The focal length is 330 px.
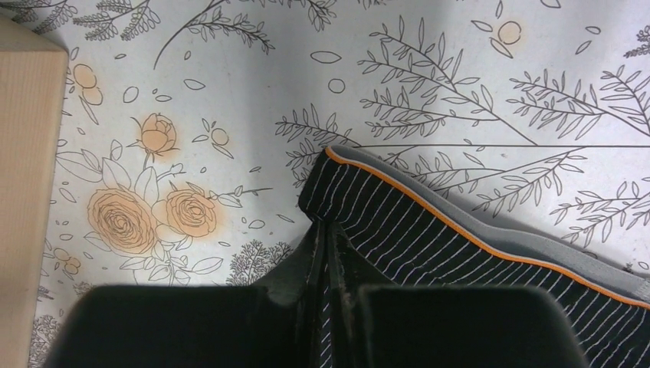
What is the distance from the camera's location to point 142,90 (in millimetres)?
140

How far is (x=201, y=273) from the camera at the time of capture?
0.17 m

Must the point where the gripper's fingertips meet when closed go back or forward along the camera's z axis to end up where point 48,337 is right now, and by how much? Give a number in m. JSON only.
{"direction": "forward", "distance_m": 0.068}

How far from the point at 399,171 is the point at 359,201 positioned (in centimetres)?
2.1

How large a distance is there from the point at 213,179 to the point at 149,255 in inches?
2.49

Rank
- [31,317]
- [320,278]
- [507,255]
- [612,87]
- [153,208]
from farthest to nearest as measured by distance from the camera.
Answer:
1. [31,317]
2. [153,208]
3. [507,255]
4. [612,87]
5. [320,278]

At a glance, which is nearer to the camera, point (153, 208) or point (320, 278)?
point (320, 278)

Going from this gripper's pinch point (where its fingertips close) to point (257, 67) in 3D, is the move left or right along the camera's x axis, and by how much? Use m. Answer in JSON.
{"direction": "left", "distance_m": 0.027}

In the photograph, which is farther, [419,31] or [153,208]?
[153,208]

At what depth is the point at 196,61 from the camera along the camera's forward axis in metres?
0.13

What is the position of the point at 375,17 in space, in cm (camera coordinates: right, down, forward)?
(1.7, -6.0, 11.6)

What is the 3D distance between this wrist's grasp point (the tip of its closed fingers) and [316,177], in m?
0.02

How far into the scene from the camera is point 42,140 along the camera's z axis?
5.86 inches

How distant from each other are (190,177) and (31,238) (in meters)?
0.10

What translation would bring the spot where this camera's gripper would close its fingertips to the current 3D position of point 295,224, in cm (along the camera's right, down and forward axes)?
(-1.4, -0.1, 0.5)

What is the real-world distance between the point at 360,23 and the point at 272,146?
5.9 centimetres

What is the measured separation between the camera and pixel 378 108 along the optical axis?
0.13 meters

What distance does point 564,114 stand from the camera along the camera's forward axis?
11.9cm

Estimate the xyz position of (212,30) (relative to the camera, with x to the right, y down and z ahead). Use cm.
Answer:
(-4.4, -6.1, 12.6)

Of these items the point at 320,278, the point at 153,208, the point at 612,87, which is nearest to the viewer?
the point at 320,278

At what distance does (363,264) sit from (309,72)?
2.99 inches

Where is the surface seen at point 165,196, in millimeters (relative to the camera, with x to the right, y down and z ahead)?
(-78, 4, 159)

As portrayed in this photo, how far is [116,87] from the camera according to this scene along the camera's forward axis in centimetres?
14.1

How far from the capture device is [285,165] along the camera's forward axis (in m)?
0.14

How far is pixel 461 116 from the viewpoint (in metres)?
0.12

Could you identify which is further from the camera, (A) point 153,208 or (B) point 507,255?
(A) point 153,208
